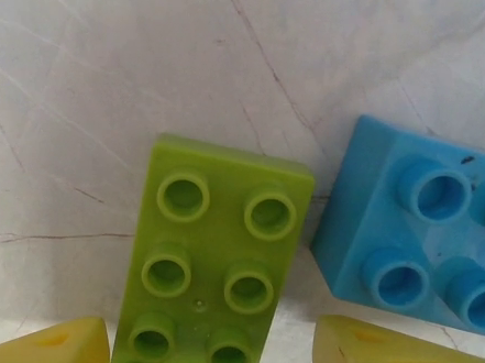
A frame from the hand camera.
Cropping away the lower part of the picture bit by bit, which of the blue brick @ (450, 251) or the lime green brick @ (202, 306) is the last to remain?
the blue brick
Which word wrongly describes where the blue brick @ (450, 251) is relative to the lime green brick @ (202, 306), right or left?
left
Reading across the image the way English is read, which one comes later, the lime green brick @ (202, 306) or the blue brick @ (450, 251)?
the blue brick
